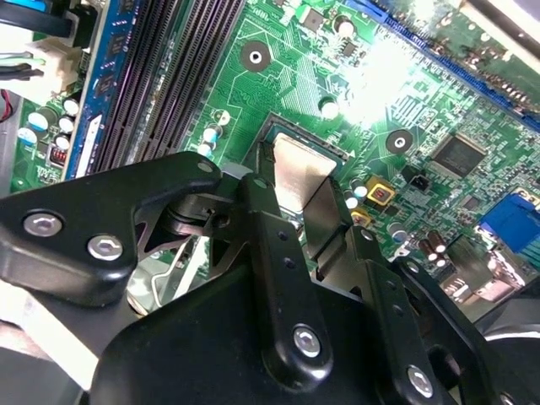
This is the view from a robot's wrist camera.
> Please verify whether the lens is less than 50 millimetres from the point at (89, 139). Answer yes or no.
No.
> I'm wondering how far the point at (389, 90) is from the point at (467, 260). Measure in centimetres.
It comes to 9.9 centimetres.
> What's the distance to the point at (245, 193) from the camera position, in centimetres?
10.7 centimetres, roughly.
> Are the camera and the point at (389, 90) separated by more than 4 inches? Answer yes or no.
Yes.
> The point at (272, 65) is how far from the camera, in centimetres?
Roughly 13.7 centimetres.
